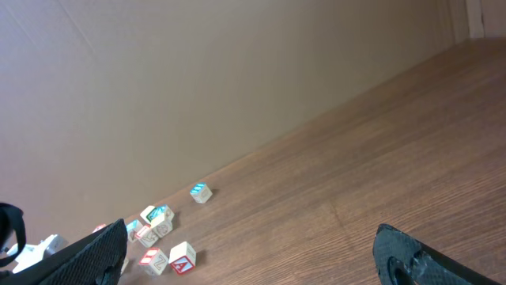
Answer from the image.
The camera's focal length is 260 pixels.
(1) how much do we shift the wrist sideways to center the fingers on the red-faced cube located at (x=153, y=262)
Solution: left 15.7 cm
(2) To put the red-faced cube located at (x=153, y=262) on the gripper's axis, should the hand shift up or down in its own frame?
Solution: down
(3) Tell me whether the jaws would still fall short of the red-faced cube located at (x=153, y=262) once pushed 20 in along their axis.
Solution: no
